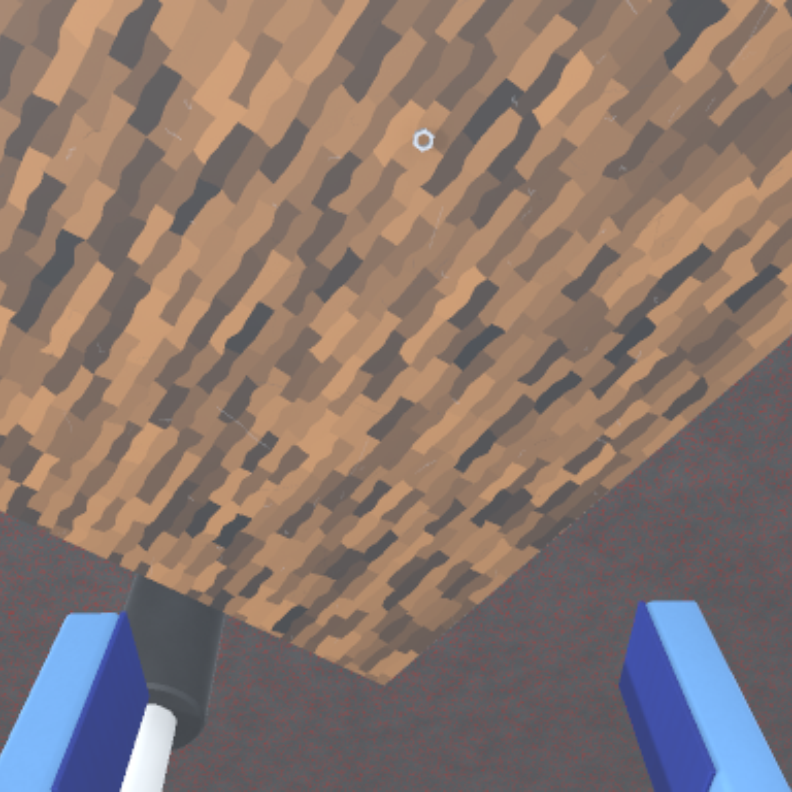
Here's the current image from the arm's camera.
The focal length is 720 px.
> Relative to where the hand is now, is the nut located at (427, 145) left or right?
The answer is right.
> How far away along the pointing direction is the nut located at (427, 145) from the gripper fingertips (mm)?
The nut located at (427, 145): 293mm.
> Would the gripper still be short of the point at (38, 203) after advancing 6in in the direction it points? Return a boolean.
true
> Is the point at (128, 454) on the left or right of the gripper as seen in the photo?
The answer is left.
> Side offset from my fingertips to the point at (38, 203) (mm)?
For the point at (38, 203): 177mm left.
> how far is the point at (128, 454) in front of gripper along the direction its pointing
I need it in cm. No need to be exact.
The point at (128, 454): 30cm.
